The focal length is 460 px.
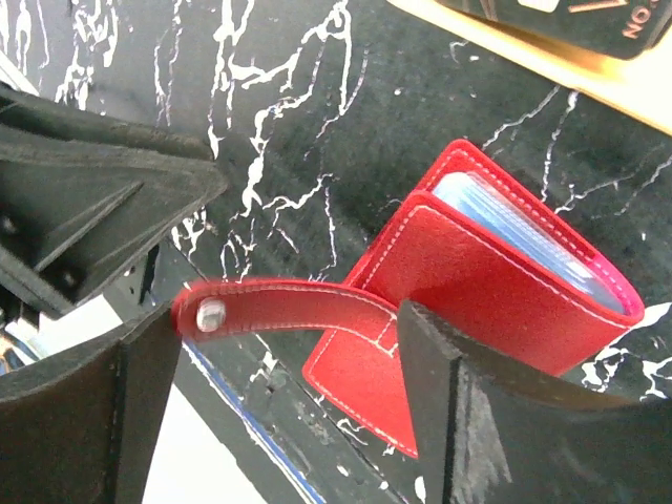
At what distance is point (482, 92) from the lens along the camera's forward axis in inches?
5.95

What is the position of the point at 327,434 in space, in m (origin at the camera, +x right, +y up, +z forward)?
(-0.005, -0.104, 0.259)

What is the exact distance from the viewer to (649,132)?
0.421 feet

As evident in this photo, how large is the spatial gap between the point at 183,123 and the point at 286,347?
0.453 feet

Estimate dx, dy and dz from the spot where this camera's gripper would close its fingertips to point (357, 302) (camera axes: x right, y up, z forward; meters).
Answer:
(0.023, 0.003, 0.000)

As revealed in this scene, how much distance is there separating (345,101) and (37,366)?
0.466ft

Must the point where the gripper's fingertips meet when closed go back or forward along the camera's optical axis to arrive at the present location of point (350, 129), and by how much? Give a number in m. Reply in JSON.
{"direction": "forward", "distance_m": 0.037}

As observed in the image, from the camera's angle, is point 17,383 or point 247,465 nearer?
point 17,383

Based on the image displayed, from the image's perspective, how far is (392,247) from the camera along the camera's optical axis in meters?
0.143

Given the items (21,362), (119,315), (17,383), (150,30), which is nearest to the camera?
(17,383)

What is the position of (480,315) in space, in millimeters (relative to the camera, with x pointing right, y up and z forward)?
(44, -20, 142)

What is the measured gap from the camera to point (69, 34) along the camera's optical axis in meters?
0.294

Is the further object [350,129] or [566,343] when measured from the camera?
[350,129]

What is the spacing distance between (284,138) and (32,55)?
26.6cm

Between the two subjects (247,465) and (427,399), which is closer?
(427,399)

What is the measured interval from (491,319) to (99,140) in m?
0.161

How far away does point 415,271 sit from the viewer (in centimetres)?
14.3

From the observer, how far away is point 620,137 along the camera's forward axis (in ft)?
0.435

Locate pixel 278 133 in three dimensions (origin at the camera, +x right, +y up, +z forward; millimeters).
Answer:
(-27, 54, 210)

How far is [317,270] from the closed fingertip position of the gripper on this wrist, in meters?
0.074

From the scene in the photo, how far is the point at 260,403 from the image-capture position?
0.291m

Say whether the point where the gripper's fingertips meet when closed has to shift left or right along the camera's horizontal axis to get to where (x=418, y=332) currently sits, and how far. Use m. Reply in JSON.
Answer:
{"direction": "right", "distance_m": 0.038}

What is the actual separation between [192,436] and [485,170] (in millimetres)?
327

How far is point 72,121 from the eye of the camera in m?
0.171

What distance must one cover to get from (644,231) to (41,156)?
186mm

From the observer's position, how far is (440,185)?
153mm

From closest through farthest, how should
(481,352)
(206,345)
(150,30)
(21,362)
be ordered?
(481,352) < (150,30) < (206,345) < (21,362)
